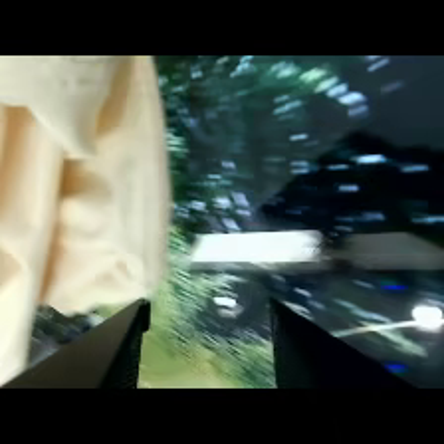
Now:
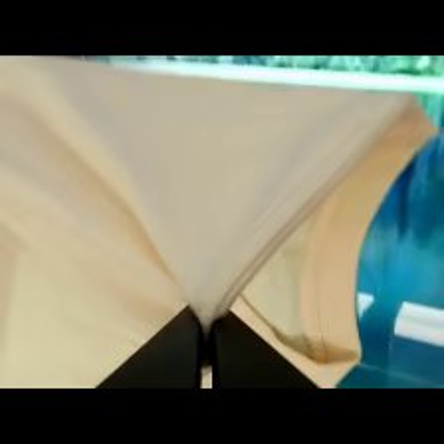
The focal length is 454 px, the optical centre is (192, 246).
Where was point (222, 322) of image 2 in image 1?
on the gripper
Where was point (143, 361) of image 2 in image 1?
on the gripper
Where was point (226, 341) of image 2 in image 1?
on the gripper
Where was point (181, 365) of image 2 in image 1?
on the gripper
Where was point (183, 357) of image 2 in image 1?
on the gripper
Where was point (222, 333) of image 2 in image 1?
on the gripper
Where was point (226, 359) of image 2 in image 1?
on the gripper
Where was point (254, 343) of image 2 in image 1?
on the gripper
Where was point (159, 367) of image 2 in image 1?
on the gripper
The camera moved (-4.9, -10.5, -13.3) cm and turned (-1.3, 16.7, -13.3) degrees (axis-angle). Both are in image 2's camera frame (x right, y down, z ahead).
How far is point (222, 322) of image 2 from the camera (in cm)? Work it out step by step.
Same point in image 1: it moves with the camera, so can't triangulate
Depth ≈ 14.3 cm
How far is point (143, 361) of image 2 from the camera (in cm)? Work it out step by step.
Same point in image 1: it moves with the camera, so can't triangulate
Depth ≈ 11.7 cm
